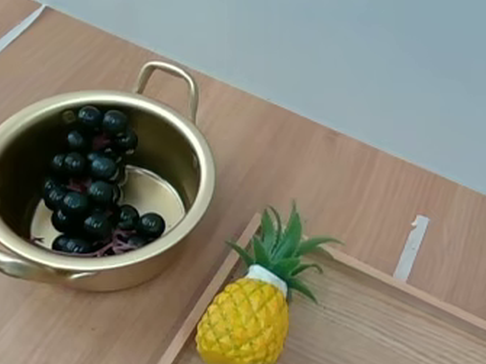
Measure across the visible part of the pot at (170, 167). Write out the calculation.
Actual size ~ 15.7 cm
Edge pixels: (55, 95), (122, 287)
Size in the image = sqrt((122 - 55)**2 + (287 - 95)**2) = 203 px
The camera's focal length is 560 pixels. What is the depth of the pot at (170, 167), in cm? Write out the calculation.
Depth = focal length * actual size / size in the image = 560 * 15.7 / 203 = 43.3 cm
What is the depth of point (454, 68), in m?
0.453
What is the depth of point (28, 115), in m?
0.416
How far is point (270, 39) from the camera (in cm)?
50.6
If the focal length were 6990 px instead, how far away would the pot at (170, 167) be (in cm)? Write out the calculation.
Depth = focal length * actual size / size in the image = 6990 * 15.7 / 203 = 540.6 cm
